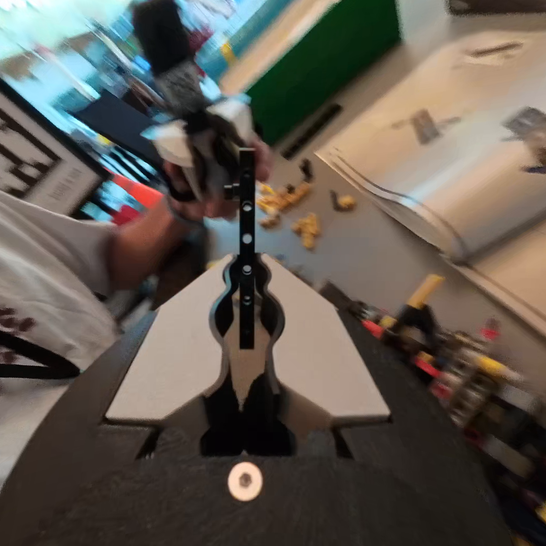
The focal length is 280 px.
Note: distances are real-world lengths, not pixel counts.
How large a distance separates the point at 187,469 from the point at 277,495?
1.6 centimetres

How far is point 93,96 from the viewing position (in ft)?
4.09

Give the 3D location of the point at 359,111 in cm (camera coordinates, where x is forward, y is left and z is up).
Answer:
(40.7, -11.3, 21.6)

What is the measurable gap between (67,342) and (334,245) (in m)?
0.32

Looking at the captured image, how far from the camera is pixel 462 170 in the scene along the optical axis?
20.8 centimetres

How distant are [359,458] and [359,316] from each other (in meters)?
0.14

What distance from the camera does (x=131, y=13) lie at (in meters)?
0.23

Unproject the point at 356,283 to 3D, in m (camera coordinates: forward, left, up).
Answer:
(0.247, -0.069, -0.010)

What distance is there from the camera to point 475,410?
0.483 ft

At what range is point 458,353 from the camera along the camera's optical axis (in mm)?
155

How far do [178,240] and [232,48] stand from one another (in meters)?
0.84

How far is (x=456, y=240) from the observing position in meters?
0.19

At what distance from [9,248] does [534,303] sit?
0.48 m

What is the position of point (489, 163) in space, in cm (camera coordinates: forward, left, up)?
(19.8, -13.6, 6.9)

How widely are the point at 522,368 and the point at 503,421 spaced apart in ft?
0.12

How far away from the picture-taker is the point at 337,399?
6.8cm

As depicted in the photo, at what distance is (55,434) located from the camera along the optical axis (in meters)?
0.06

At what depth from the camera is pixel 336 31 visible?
42.0 centimetres
